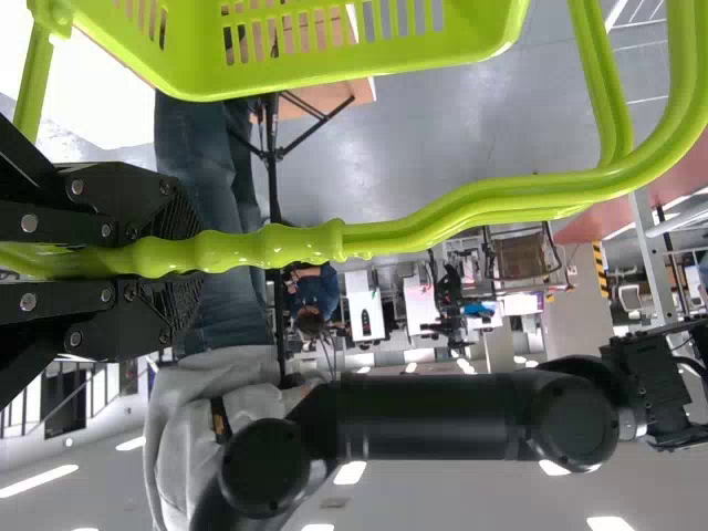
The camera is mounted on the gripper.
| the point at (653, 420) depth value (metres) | 0.376 |
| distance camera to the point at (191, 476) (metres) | 1.006 |
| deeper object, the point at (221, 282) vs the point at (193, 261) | point at (221, 282) |
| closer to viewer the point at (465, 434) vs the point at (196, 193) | point at (465, 434) |
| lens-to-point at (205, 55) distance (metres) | 0.381 |
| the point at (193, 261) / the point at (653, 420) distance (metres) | 0.410 |
